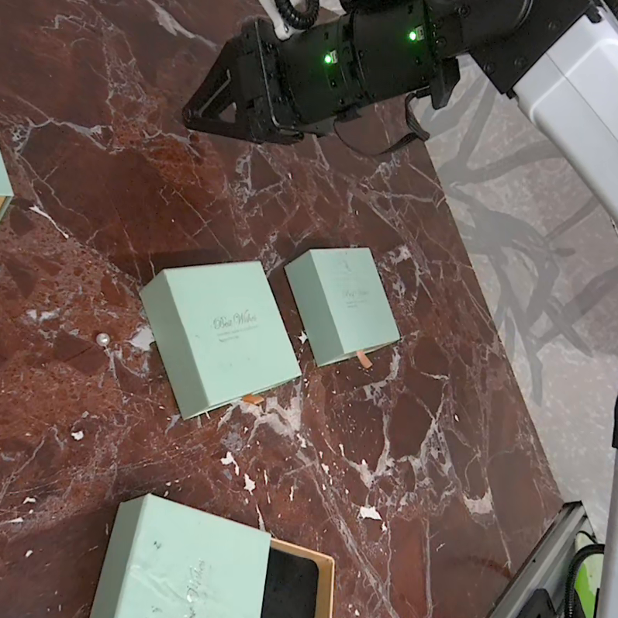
**check: width of the box @ (212,306) < 4.1 centimetres?**
Nope.

**Range to the box @ (212,306)? A rough figure will do.**
Approx. 36 centimetres.

